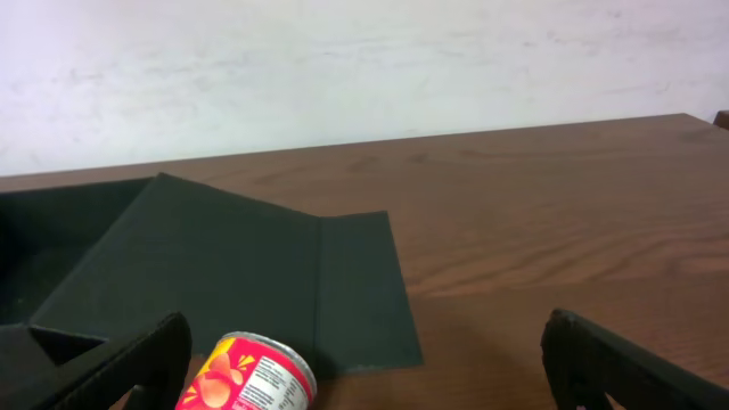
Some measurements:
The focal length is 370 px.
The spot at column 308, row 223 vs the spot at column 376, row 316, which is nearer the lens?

the spot at column 376, row 316

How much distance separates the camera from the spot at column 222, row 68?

55.2 centimetres

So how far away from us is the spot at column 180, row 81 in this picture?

56.1 centimetres

